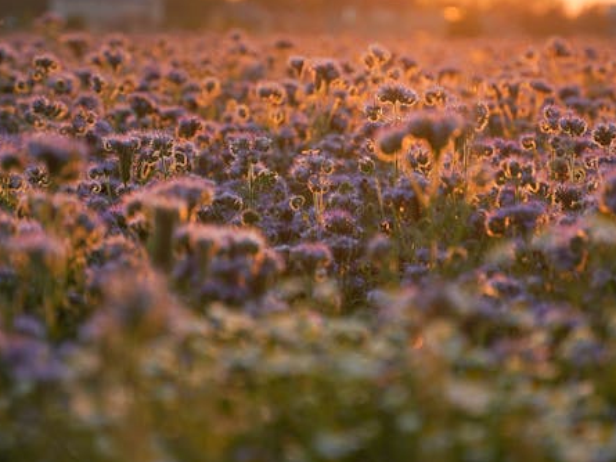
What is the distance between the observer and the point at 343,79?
12.3 m

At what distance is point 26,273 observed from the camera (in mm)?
5489

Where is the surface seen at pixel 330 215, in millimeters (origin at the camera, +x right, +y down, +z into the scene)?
(176, -126, 7533)

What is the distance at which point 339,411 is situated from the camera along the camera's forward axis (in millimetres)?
4253

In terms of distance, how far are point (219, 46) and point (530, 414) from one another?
75.8ft

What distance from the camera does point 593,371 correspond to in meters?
4.50

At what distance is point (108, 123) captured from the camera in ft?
35.4

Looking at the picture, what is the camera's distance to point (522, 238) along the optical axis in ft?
21.9

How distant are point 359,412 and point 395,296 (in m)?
0.66

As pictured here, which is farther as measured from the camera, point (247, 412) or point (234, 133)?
point (234, 133)

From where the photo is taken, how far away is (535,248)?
618cm

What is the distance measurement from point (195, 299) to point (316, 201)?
265cm

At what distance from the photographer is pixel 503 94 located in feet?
40.7

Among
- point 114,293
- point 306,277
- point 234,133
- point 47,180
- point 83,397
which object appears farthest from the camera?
point 234,133

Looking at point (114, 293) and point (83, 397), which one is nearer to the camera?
point (83, 397)

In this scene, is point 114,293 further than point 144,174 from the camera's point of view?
No

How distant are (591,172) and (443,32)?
5065 centimetres

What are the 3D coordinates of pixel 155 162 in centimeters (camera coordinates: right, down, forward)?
(-139, -63, 875)

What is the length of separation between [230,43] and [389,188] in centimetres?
1489

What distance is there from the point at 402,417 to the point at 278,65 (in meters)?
18.7

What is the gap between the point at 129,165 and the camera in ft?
28.0

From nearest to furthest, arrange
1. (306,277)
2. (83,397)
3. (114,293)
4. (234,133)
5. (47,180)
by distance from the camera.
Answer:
(83,397), (114,293), (306,277), (47,180), (234,133)

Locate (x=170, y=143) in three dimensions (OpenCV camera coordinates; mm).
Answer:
(-1233, -793, 8642)
